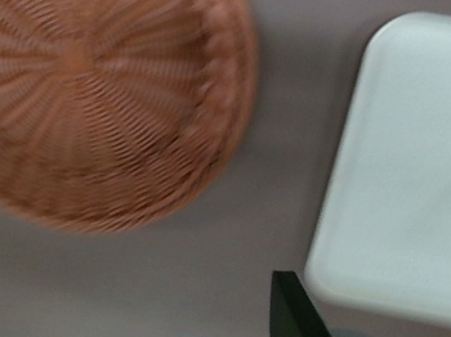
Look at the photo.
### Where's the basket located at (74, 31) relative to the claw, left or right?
left

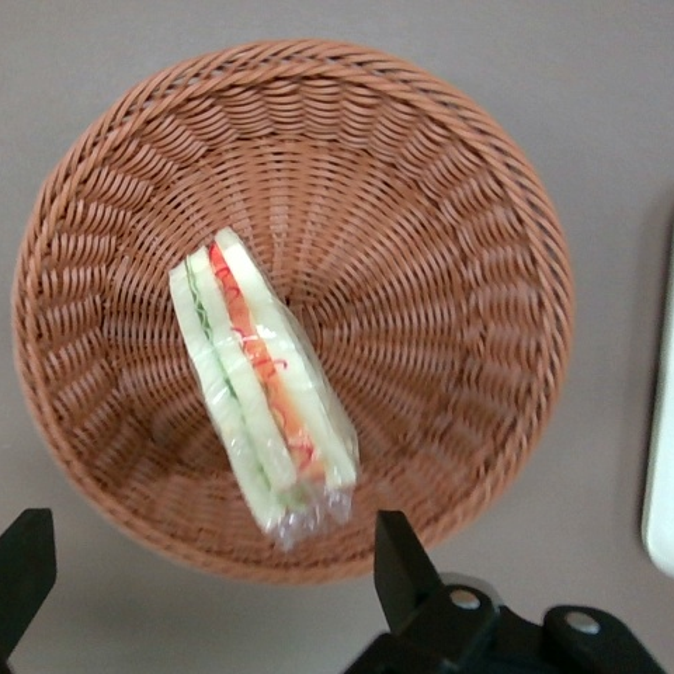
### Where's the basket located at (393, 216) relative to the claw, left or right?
right

